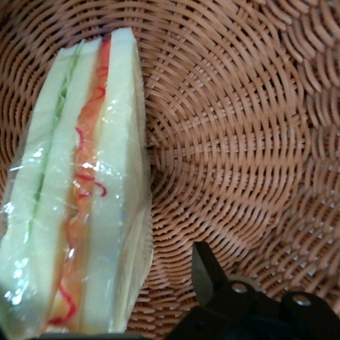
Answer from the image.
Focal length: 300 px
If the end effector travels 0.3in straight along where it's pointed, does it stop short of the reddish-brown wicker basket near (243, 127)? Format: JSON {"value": true}
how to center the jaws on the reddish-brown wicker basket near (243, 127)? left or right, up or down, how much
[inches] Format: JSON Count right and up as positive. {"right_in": 3, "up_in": 3}
